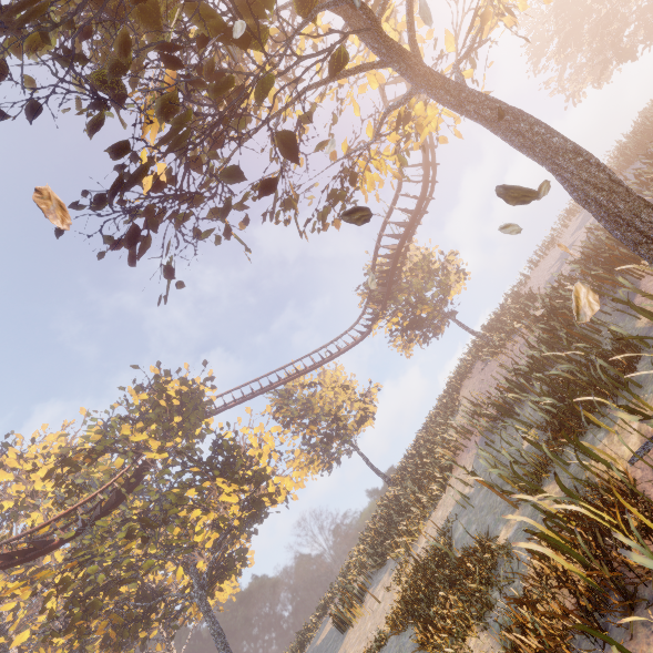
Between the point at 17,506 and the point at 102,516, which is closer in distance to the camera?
the point at 102,516

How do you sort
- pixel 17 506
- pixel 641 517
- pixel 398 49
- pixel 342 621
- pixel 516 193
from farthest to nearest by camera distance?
pixel 17 506, pixel 342 621, pixel 398 49, pixel 641 517, pixel 516 193

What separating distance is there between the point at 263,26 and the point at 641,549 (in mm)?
6883

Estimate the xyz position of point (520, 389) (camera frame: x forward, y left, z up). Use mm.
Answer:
(13029, -7056, -2275)

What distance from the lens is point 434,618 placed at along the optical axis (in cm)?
741

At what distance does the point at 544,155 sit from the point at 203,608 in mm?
25243

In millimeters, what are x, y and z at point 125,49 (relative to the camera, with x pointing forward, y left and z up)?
(3460, 2013, 2784)

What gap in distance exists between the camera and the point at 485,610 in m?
6.45

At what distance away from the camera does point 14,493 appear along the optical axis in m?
31.0

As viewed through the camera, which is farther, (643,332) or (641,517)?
(643,332)

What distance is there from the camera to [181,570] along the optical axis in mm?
18392

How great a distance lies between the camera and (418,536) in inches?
622

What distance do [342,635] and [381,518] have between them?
832 centimetres

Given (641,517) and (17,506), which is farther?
(17,506)

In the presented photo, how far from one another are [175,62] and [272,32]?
377cm

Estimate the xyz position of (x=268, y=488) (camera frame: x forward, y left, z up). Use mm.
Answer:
(22847, 3673, -10233)

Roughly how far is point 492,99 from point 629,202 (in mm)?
2284

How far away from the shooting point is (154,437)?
24628 millimetres

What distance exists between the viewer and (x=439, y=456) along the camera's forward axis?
770 inches

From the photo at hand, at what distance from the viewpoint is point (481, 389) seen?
72.1 feet

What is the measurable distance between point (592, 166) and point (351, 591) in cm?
2125

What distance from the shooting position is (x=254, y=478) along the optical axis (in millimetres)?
21144

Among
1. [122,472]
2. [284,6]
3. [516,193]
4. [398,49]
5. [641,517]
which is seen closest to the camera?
[516,193]
